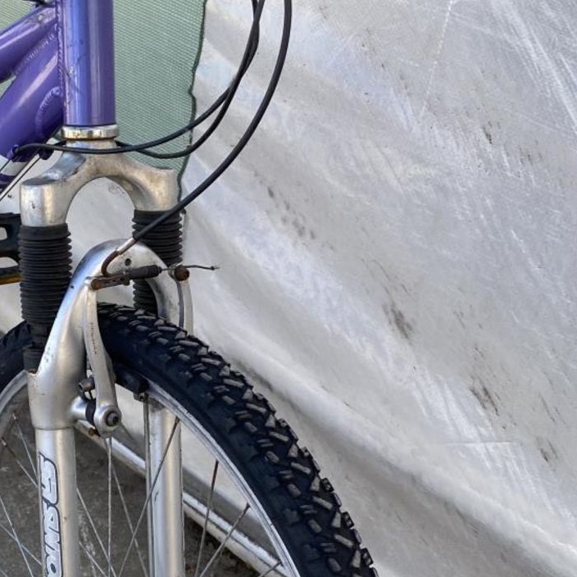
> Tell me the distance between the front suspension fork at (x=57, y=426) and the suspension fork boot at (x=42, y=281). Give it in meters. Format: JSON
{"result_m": 0.12}
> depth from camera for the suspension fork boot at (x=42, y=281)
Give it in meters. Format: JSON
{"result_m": 1.29}
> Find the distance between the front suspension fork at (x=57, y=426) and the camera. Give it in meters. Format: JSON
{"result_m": 1.31}
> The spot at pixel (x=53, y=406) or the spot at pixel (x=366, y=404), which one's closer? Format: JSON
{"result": "spot at pixel (x=53, y=406)"}
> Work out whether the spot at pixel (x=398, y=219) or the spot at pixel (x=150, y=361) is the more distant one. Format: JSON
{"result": "spot at pixel (x=398, y=219)"}
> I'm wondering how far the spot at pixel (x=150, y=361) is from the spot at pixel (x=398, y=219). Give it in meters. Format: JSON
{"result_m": 0.43}
